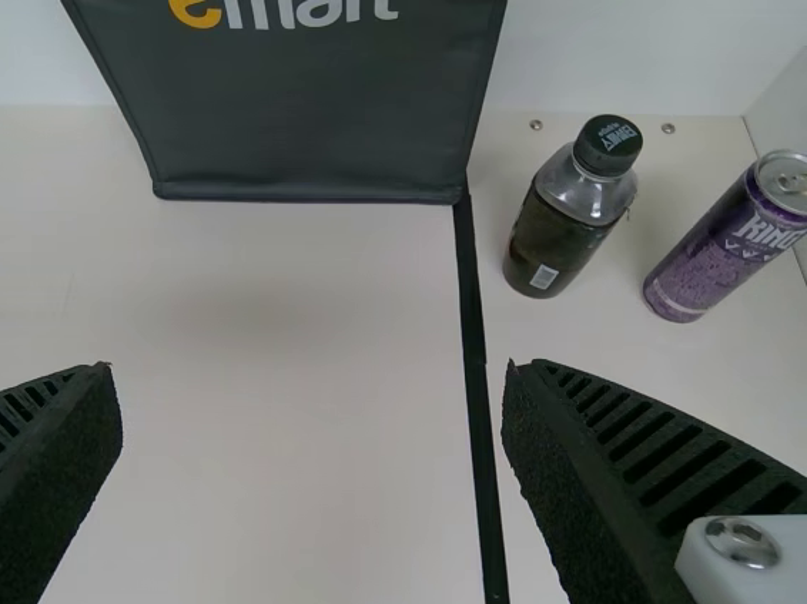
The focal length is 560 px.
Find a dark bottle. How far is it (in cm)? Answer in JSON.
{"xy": [569, 214], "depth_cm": 39.5}
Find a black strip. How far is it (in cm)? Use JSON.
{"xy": [478, 344], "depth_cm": 48.1}
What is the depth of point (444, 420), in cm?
45.1
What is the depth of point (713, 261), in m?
0.42
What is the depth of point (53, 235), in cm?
51.9
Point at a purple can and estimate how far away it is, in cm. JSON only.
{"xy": [729, 242], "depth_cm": 39.6}
